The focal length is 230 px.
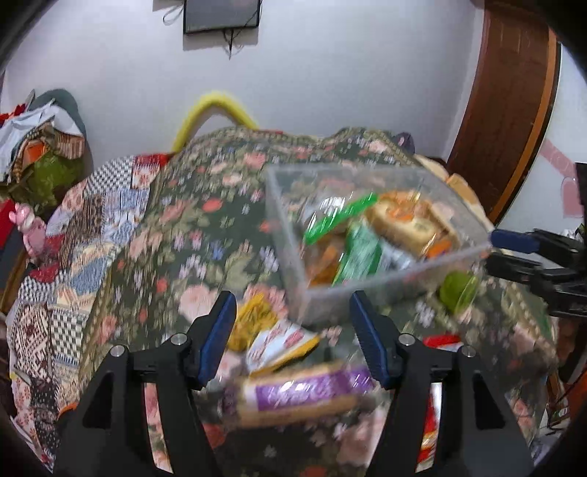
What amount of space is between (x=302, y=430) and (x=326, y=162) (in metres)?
0.419

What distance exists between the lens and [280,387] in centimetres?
14.2

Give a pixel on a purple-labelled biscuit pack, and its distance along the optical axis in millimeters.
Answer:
(301, 394), 139 millimeters

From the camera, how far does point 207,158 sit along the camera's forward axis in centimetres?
43.1

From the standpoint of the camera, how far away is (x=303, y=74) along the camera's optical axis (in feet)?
3.589

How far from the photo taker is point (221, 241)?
25.7 centimetres

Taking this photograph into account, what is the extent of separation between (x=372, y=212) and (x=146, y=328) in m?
0.291

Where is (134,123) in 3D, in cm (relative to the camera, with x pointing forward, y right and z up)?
(96.9, -95.4, 67.9)

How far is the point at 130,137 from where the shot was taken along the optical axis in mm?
1012

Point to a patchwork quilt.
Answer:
(73, 257)

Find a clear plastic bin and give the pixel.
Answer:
[290,257]

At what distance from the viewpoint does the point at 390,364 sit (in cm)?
6.1

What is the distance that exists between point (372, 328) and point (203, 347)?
0.065 m

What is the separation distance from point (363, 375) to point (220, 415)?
0.122 metres

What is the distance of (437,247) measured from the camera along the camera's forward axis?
0.609 ft

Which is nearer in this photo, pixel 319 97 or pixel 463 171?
pixel 319 97

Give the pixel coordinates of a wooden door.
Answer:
(506,110)

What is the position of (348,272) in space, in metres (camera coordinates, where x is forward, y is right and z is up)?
(0.174, 0.043, -0.028)

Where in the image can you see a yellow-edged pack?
(280,345)

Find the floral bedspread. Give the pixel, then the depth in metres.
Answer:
(190, 227), 0.268 metres

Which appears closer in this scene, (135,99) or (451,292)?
(451,292)

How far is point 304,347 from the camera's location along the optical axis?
16.6 centimetres

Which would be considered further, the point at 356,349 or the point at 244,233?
the point at 244,233
